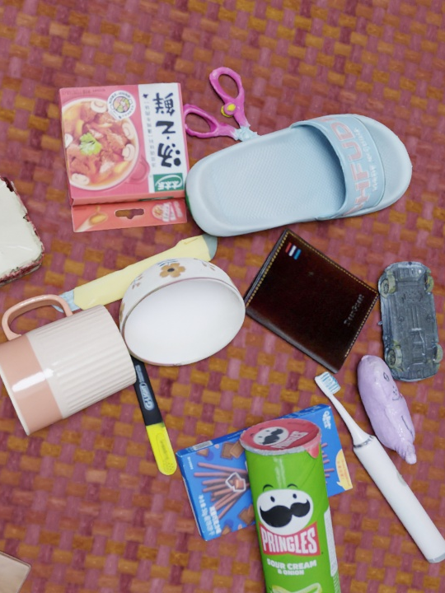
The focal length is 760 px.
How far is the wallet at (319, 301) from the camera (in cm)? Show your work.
Edge pixels: (261, 268), (359, 334)
Actual span ≈ 11.8 cm
Span in the image = sqrt((359 - 261)^2 + (334 - 268)^2) = 118 px
Depth = focal length * actual span / span in the image = 760 * 11.8 / 118 = 76.0 cm
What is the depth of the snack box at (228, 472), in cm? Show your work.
Edge pixels: (187, 497), (341, 446)
Actual span ≈ 15.6 cm
Span in the image = sqrt((341 - 187)^2 + (497 - 446)^2) = 162 px
Depth = focal length * actual span / span in the image = 760 * 15.6 / 162 = 73.2 cm
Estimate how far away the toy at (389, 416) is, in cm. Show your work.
Edge pixels: (365, 355), (409, 464)
Actual span ≈ 11.4 cm
Span in the image = sqrt((409 - 365)^2 + (464 - 355)^2) = 118 px
Depth = focal length * actual span / span in the image = 760 * 11.4 / 118 = 73.4 cm
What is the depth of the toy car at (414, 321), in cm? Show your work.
Edge pixels: (402, 261), (415, 381)
Actual span ≈ 12.1 cm
Span in the image = sqrt((415 - 402)^2 + (381 - 261)^2) = 121 px
Depth = focal length * actual span / span in the image = 760 * 12.1 / 121 = 76.0 cm
